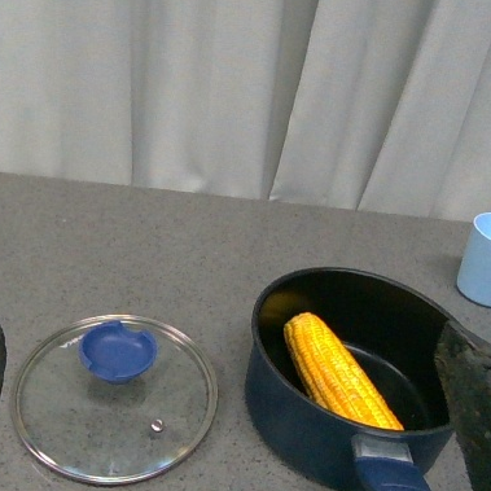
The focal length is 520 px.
**Any idea how wide the lid seen at [115, 422] is? Answer in centimetres. Leave out the unit.**
16.5

**Say the depth of the corn. Answer in centimetres. Leave out the unit.**
38.4

**What is the distance between the camera and the pot? Answer in centimetres. Leave out the unit.**
45.4

**what's the real distance the lid seen at [115, 422] to the pot seen at [386, 324]
Answer in centimetres. Leave out the unit.**
24.8

